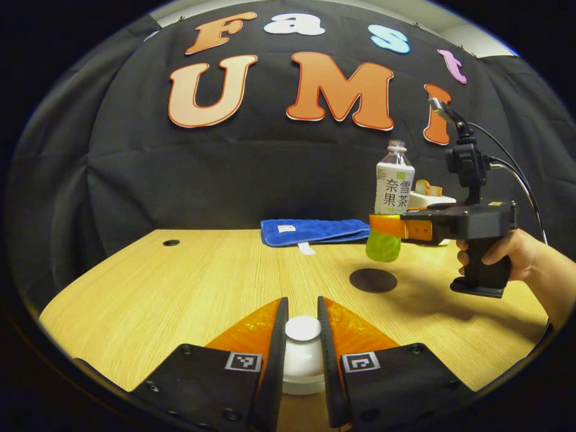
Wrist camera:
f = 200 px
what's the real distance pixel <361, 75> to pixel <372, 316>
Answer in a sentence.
I'd say 0.740 m.
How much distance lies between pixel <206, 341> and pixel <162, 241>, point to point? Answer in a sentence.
That's roughly 0.466 m.
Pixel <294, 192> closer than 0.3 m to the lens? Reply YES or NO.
NO
